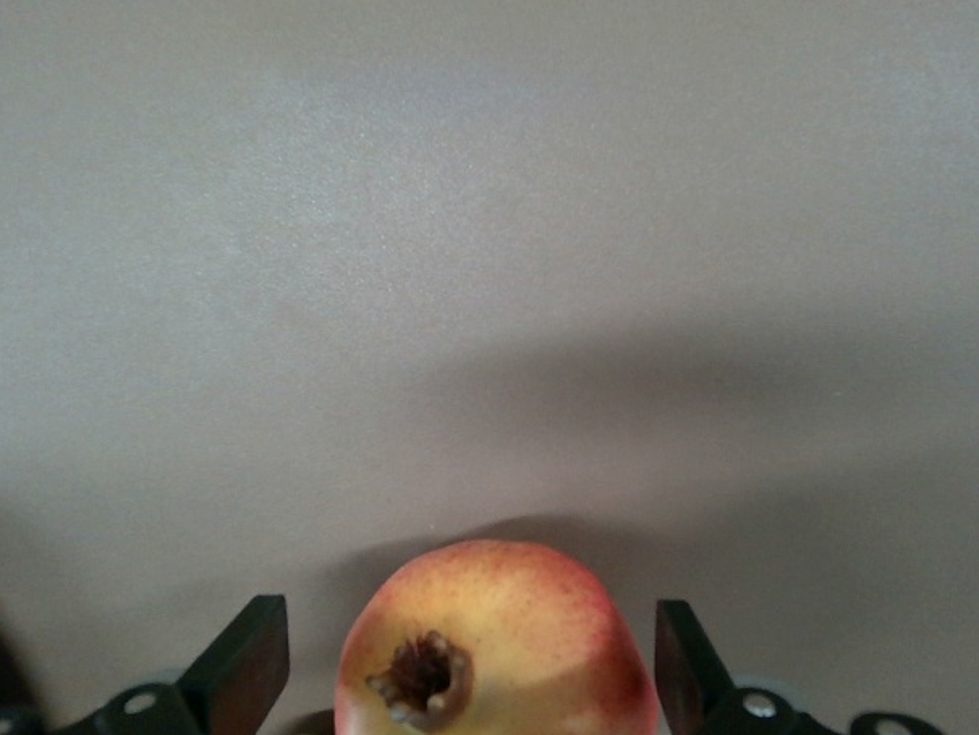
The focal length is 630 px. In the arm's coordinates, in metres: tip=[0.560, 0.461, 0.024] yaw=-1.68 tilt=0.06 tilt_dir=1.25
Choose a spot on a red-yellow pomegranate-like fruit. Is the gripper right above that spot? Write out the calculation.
Red-yellow pomegranate-like fruit: pixel (491, 669)
Going straight down, the gripper lands at: (477, 614)
Offset right in the picture: about 0.007 m
Offset up in the picture: about 0.005 m (measured parallel to the ground, though from here the point appears below the landing spot)
Picture right, in the arm's axes = (cos(yaw), sin(yaw)) = (cos(-1.68), sin(-1.68)) = (-0.109, -0.994)
Picture up, in the arm's axes = (-sin(yaw), cos(yaw)) = (0.994, -0.109)
Move = offset right * picture right + offset up * picture up = 0.007 * (-0.109, -0.994) + 0.005 * (0.994, -0.109) = (0.004, -0.008) m
Target = tip + move = (0.560, 0.461) + (0.004, -0.008) = (0.564, 0.453) m
Distance to move = sqrt(0.004^2 + (-0.008)^2) = 0.009 m
Lined up (within 0.02 m)? 0.009 < 0.02, so yes
